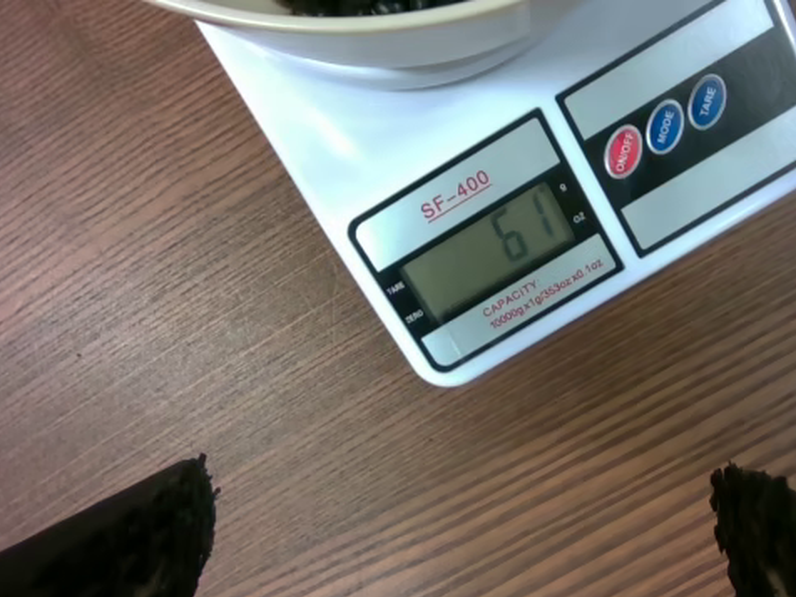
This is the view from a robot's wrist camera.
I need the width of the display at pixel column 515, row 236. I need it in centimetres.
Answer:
2.1 centimetres
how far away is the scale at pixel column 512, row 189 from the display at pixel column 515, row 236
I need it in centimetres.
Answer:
1.4 centimetres
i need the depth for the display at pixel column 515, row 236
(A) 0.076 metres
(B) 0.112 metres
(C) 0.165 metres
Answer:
C
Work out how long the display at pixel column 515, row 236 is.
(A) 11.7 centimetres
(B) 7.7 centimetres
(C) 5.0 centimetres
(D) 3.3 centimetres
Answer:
C
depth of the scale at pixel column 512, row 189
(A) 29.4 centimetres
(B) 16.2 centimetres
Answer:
B
